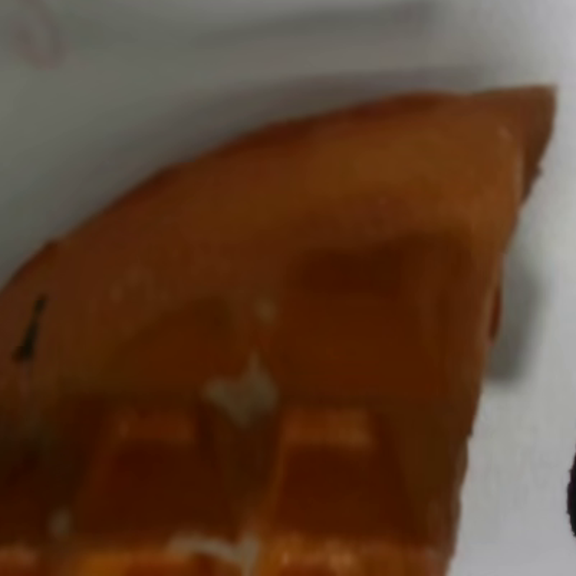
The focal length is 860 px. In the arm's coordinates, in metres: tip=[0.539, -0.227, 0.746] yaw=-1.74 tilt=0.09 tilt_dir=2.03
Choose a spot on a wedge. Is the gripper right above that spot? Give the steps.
Wedge: at (253, 362)
Going straight down, the gripper lands at: (225, 458)
Gap right in the image ~ 0.003 m
Gap up in the image ~ 0.024 m
Image right, in the arm's axes = (cos(yaw), sin(yaw)) = (cos(-1.74), sin(-1.74)) = (-0.168, -0.986)
Image up, in the arm's axes = (-sin(yaw), cos(yaw)) = (0.986, -0.168)
Move = gap right * image right + gap up * image up = 0.003 * (-0.168, -0.986) + 0.024 * (0.986, -0.168) = (0.023, -0.007) m
Goal = tip + move = (0.539, -0.227) + (0.023, -0.007) = (0.562, -0.234) m
Length of the move = sqrt(0.023**2 + (-0.007)**2) = 0.024 m
Lined up (within 0.02 m)? 0.024 >= 0.02, so no
